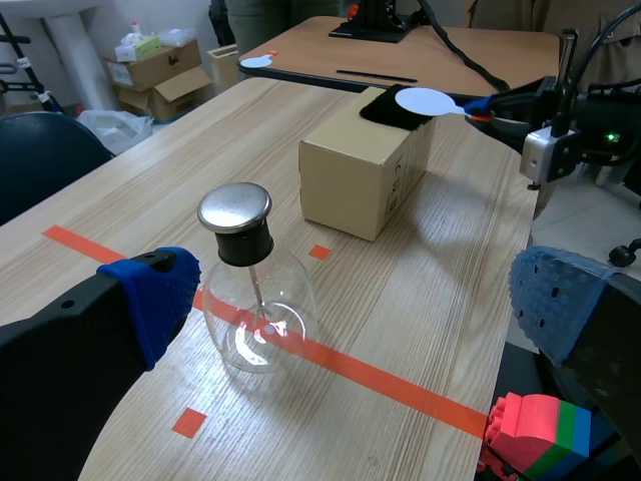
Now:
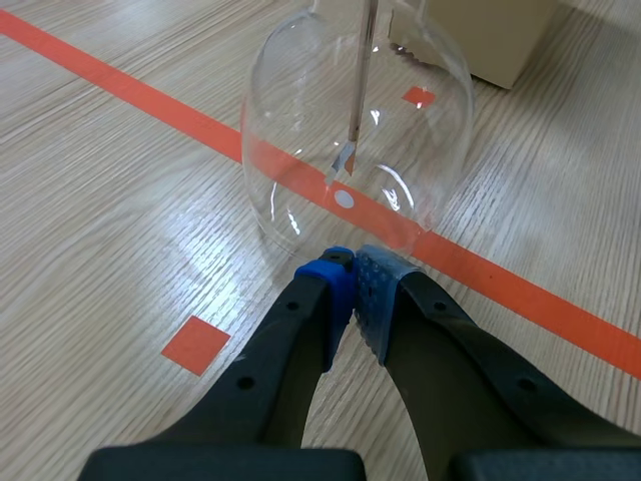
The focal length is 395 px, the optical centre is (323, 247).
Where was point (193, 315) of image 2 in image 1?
[187, 407]
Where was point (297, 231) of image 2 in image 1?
[241, 354]
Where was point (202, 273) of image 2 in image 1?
[191, 383]
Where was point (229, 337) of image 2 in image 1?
[206, 416]
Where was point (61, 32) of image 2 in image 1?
[102, 240]
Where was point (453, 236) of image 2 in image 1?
[330, 344]
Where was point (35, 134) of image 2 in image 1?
hidden
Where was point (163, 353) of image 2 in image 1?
[172, 429]
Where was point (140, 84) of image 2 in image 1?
hidden
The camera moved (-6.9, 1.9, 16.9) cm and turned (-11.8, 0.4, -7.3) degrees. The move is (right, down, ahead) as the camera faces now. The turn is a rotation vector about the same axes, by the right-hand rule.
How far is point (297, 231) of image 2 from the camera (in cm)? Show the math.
In image 1: (241, 354)
Lens distortion: small
With the camera's turn undone = (241, 354) rotated by (11.8, -0.4, 7.3) degrees = (233, 259)
Parallax in x = 233 - 297 = -64 px
Pixels from centre = 233 - 323 = -90 px
Depth = (focal length * move right - pixels from centre * move ahead) / parallax = (395 * (-6.9) - (-90) * 16.9) / (-64) = (-2725.5 - (-1521)) / (-64) = -1204.5 / (-64) = 18.8 cm
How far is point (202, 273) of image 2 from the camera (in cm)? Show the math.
In image 1: (191, 383)
Lens distortion: small
With the camera's turn undone = (191, 383) rotated by (11.8, -0.4, 7.3) degrees = (183, 280)
Parallax in x = 183 - 202 = -19 px
Pixels from centre = 183 - 323 = -140 px
Depth = (focal length * move right - pixels from centre * move ahead) / parallax = (395 * (-6.9) - (-140) * 16.9) / (-19) = (-2725.5 - (-2366)) / (-19) = -359.5 / (-19) = 18.9 cm
